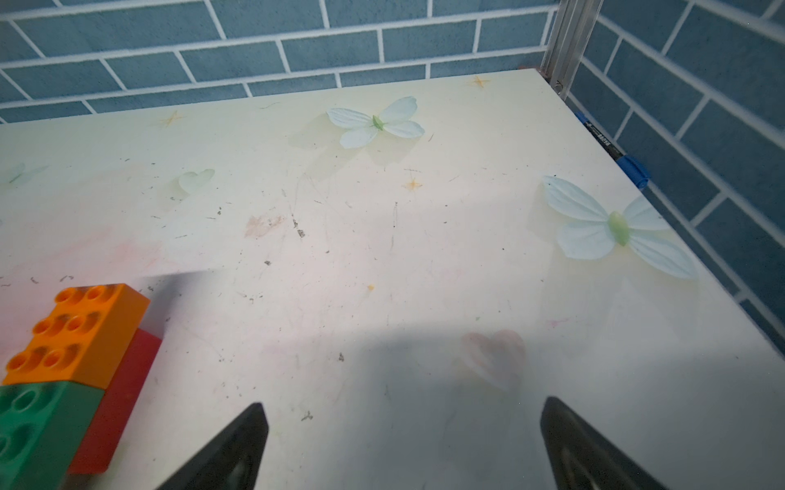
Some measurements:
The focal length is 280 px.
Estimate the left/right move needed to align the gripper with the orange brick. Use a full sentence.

The left-right offset of the orange brick with respect to the end effector is 15.3 cm left.

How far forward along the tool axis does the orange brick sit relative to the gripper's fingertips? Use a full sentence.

The approach depth from the fingertips to the orange brick is about 3.7 cm.

